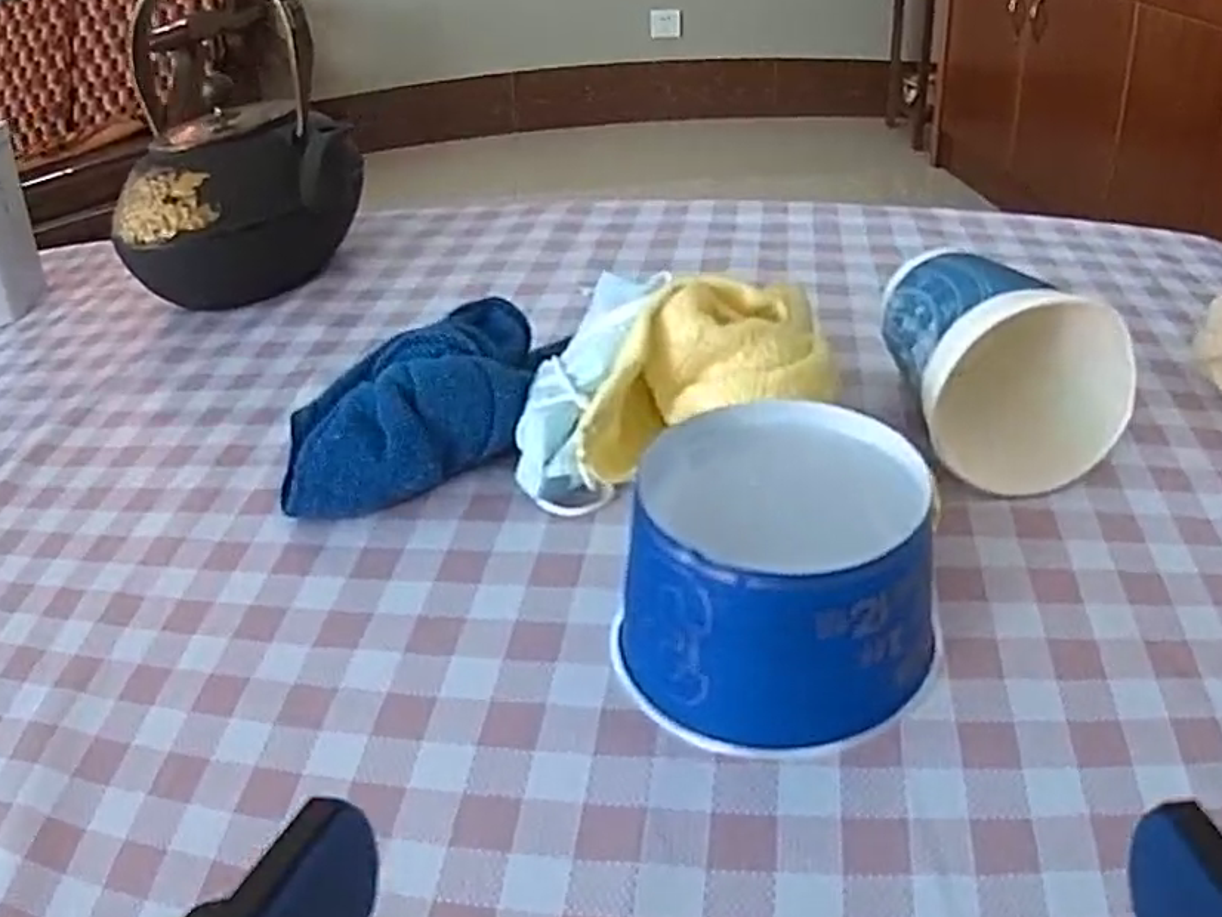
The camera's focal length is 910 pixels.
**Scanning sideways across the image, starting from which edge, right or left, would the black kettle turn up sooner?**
Left.

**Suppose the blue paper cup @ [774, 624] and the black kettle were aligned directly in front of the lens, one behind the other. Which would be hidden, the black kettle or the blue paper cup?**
The black kettle.

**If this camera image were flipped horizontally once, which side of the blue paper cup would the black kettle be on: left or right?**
Right.

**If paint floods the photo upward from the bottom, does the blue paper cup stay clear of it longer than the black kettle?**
No.

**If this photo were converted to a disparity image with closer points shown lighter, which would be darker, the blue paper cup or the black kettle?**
The black kettle.

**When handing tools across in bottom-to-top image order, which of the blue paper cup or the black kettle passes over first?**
The blue paper cup.

